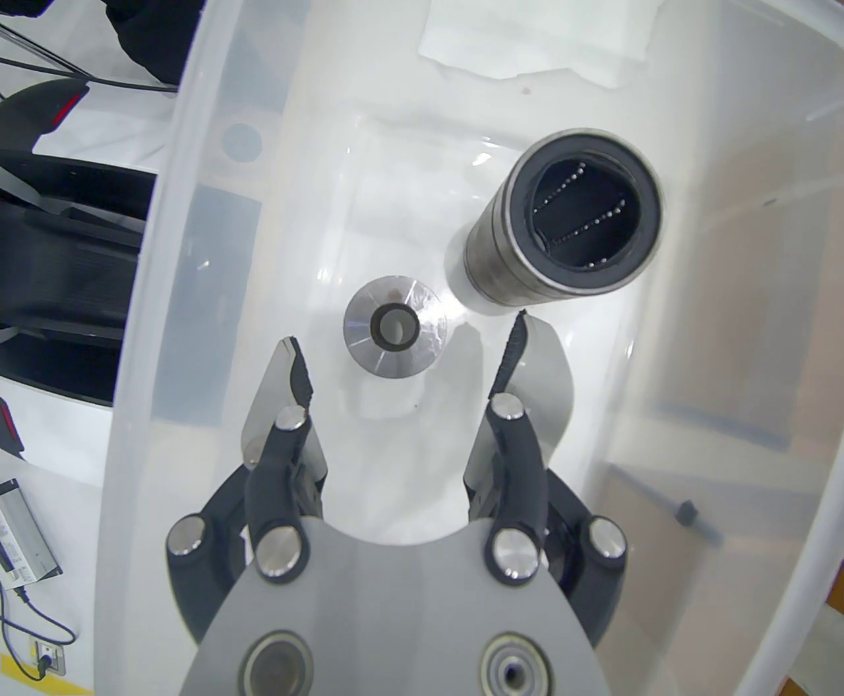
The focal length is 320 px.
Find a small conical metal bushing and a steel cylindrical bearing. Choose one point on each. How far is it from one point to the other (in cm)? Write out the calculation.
Small conical metal bushing: pixel (395, 325), depth ~ 11.5 cm
Steel cylindrical bearing: pixel (564, 227), depth ~ 12.2 cm
Offset in the image plane ~ 7.7 cm
Depth offset = 12.2 - 11.5 = 0.7 cm
Distance = sqrt(offset in the image plane**2 + depth offset**2) = sqrt(7.7**2 + 0.7**2) = 7.7 cm
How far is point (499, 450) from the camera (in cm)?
7.7
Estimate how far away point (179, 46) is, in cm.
33.4
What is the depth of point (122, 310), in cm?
44.8
